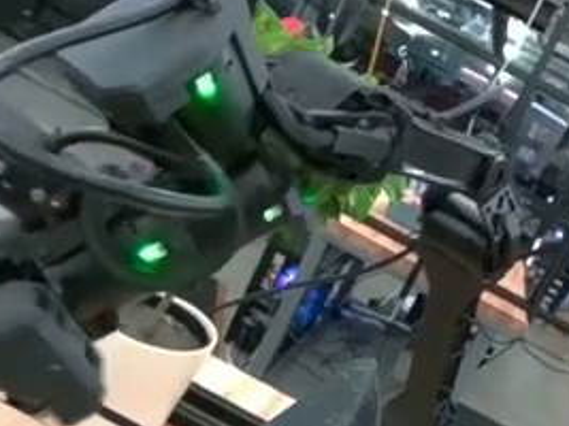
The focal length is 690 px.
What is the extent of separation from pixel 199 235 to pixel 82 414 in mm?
97

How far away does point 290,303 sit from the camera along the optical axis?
7.478 ft

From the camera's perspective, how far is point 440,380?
0.66m

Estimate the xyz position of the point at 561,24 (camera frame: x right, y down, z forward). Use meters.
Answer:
(1.882, -1.299, 4.538)

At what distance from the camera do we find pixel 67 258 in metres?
0.35

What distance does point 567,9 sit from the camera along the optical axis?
4.51m

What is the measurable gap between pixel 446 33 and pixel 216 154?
473.0 cm

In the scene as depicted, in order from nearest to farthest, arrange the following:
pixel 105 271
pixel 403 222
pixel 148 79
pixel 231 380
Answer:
pixel 148 79 < pixel 105 271 < pixel 231 380 < pixel 403 222

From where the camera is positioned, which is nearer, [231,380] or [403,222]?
[231,380]

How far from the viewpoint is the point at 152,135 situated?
325 millimetres

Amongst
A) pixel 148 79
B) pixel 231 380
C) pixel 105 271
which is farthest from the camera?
pixel 231 380

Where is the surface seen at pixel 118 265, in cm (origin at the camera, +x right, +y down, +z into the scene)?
(-7.6, 2.6, 34.9)

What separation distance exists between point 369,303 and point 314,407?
11.618ft

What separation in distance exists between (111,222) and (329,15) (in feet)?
15.69

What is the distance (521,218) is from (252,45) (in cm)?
37.2

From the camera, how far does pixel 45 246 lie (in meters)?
0.34

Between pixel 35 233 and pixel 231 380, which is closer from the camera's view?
pixel 35 233

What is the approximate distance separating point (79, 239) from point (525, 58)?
188.66 inches

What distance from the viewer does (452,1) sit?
186.41 inches

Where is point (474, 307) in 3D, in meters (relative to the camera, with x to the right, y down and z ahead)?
(0.173, 0.086, 0.609)

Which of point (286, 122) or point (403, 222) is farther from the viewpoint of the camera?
point (403, 222)

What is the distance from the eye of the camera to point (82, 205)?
33.9 centimetres

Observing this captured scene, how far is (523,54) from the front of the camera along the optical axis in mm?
4665
